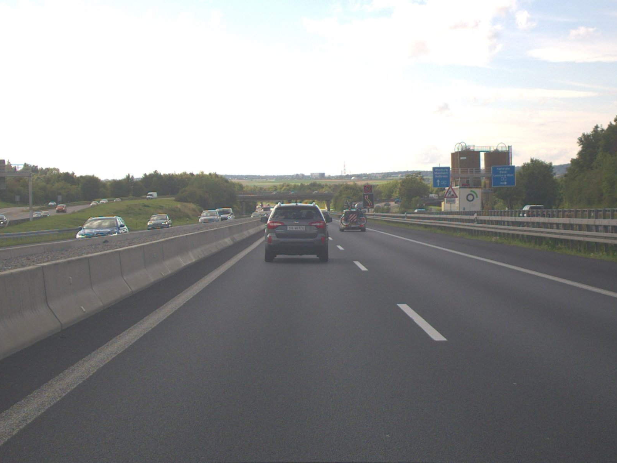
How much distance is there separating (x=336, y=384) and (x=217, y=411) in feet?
5.94

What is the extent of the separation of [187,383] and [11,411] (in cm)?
205

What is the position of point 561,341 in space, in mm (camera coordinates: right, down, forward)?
(2920, 1261, 15257)

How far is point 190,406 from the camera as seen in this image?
33.5 ft

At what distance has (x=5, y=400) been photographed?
10.6 m

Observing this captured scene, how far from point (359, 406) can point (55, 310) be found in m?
6.90

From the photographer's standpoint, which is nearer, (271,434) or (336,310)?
(271,434)

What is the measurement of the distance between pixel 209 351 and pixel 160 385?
9.00ft

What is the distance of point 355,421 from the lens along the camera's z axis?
31.4ft

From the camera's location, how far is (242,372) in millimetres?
12272

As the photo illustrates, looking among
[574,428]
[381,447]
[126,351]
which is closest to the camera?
[381,447]

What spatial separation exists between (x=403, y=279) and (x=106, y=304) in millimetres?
10210

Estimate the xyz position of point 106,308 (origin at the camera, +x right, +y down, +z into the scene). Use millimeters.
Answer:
(-2898, 1100, 18945)

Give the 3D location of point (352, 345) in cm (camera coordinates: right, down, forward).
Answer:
(50, 129, 1505)

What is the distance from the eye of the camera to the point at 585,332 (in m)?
16.4

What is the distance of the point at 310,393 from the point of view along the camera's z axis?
1103 centimetres

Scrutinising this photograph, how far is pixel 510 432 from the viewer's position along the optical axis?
9.08 metres

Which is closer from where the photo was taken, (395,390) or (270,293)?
(395,390)

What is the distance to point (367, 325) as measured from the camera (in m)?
17.3

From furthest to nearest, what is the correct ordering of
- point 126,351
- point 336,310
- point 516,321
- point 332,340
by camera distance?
point 336,310 > point 516,321 > point 332,340 > point 126,351

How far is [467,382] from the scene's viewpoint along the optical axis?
1166 centimetres

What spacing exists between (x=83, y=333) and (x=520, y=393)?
22.6ft

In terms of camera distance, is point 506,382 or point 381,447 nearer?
point 381,447
